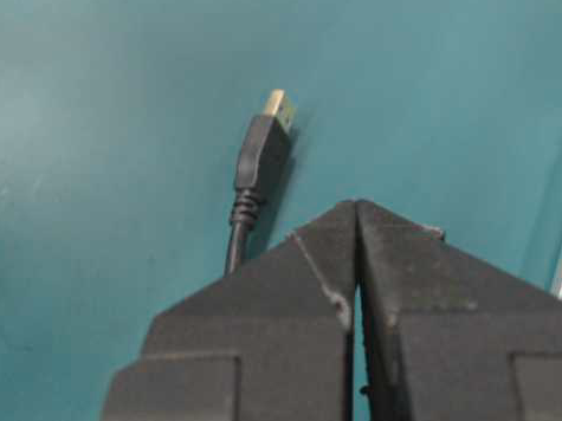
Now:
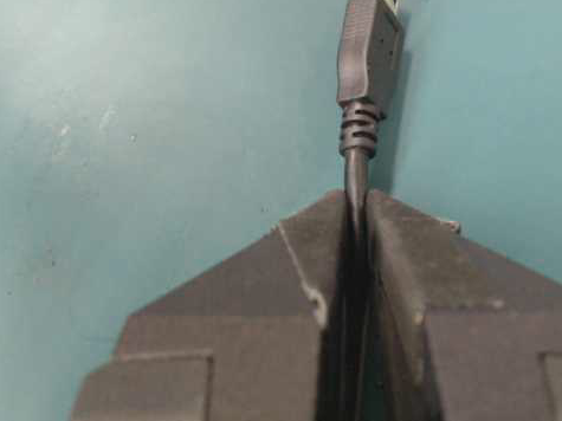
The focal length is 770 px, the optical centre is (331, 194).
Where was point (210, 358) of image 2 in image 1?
on the gripper
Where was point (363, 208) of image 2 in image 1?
moved
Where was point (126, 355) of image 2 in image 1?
on the gripper
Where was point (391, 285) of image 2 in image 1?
on the gripper
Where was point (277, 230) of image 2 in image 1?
moved
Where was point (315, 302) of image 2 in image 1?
on the gripper
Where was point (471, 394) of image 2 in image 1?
on the gripper
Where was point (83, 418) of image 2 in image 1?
on the gripper
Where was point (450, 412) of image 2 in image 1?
on the gripper
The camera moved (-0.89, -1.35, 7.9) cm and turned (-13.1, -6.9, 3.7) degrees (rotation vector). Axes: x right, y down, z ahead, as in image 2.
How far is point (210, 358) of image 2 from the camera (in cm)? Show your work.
Match in image 1: it moves with the camera, so can't triangulate
Estimated depth ≈ 8.3 cm
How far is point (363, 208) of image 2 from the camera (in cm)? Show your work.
Match in image 1: it moved, so can't triangulate
Estimated depth ≈ 13.4 cm
